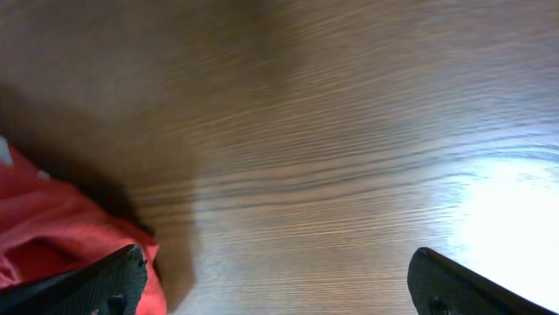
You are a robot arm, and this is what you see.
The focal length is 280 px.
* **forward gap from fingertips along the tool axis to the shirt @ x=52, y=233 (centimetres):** 8.2
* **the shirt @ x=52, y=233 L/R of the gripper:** left
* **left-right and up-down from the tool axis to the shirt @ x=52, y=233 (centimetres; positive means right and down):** -15.6, 5.8
